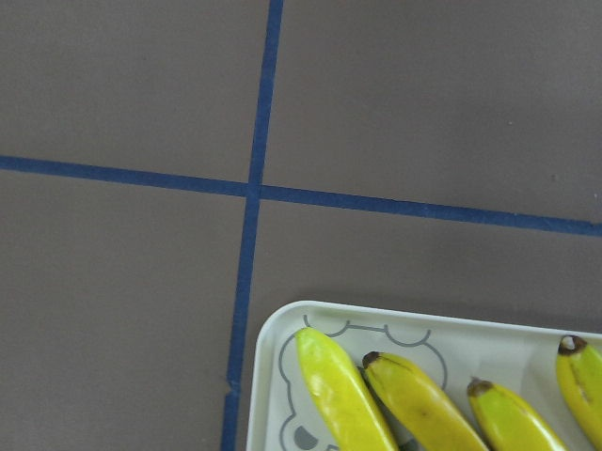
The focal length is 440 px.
Q: From the camera, how far is pixel column 461, row 272?
Options: 302 mm | 605 mm | 151 mm | 76 mm
A: 302 mm
Q: From the camera, how far is pixel column 438, row 432?
Options: 266 mm | 552 mm
A: 266 mm
Q: From the camera, how far is pixel column 62, row 88?
Options: 887 mm | 315 mm | 529 mm | 188 mm
A: 315 mm
